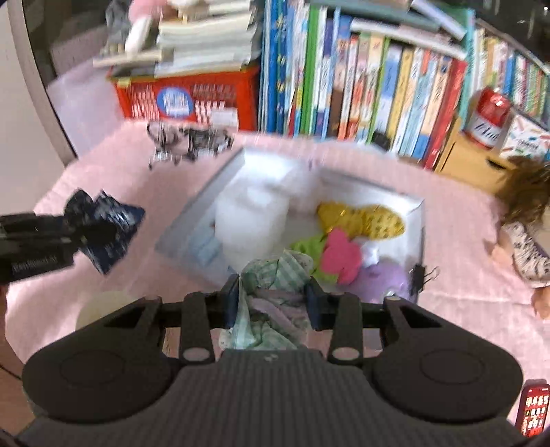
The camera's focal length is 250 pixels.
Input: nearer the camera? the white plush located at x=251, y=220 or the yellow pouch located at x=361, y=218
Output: white plush
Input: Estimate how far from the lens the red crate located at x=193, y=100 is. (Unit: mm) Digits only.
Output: 476
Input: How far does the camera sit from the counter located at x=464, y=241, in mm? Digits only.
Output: 319
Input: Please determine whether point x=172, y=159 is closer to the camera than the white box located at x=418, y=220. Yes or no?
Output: no
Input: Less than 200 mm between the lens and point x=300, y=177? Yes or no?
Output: no
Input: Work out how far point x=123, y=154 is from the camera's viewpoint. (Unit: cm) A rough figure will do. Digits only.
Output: 47
